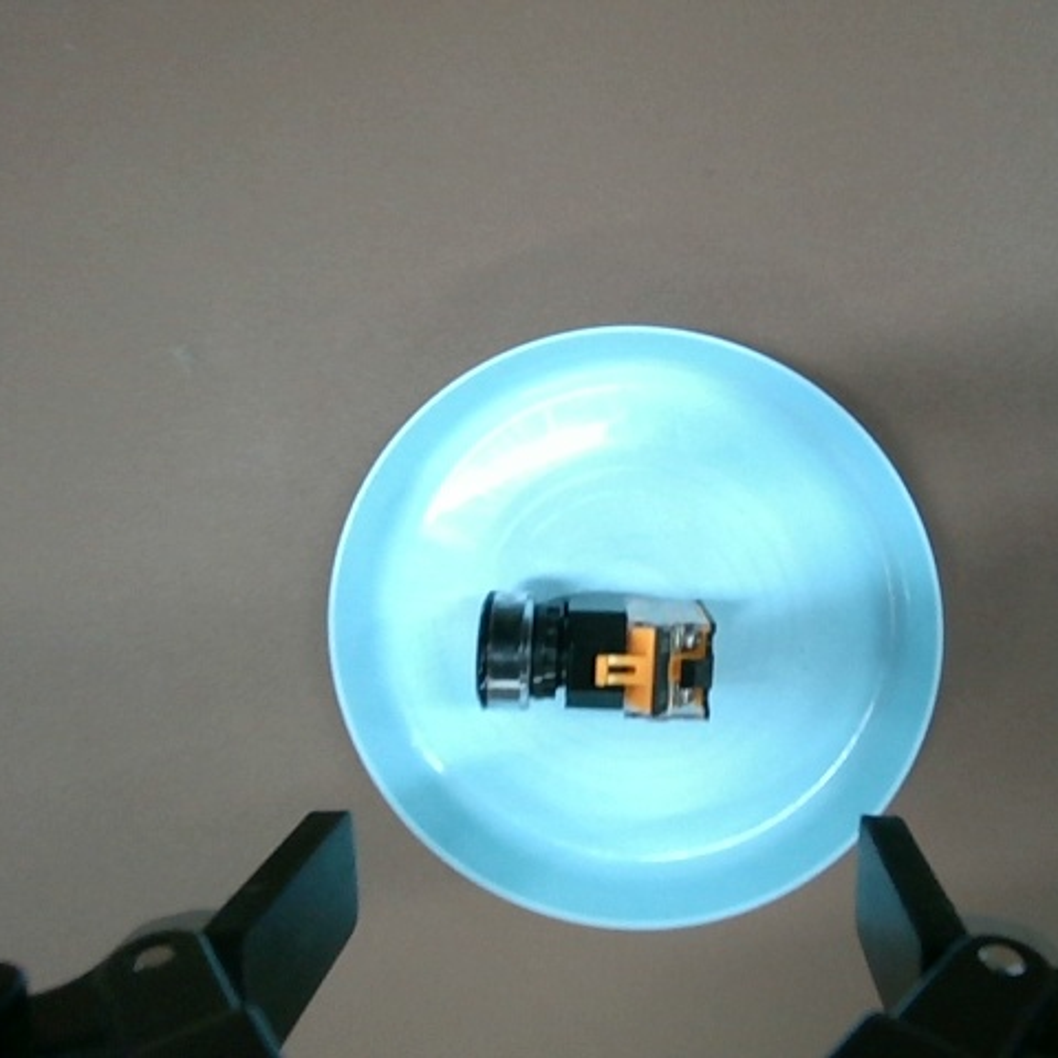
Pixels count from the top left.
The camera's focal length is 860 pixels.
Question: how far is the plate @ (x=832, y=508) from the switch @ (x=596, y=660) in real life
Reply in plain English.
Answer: They're about 84 millimetres apart.

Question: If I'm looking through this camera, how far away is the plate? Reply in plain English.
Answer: Its depth is about 257 millimetres.

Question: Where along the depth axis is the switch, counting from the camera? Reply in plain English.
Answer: The camera is 240 millimetres from the switch.

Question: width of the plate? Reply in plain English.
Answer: 186 millimetres wide.

